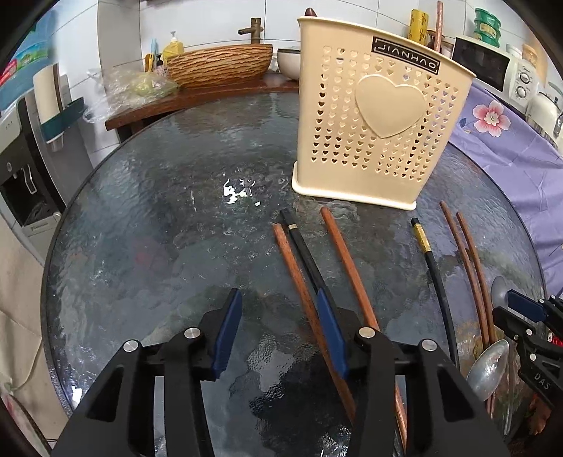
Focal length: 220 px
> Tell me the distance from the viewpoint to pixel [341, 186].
191 millimetres
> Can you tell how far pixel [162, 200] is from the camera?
195 millimetres
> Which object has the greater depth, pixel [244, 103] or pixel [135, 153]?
Pixel [244, 103]
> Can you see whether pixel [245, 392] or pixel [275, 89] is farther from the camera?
Pixel [275, 89]
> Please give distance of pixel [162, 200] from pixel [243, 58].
579 millimetres
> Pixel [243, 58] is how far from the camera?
482 millimetres
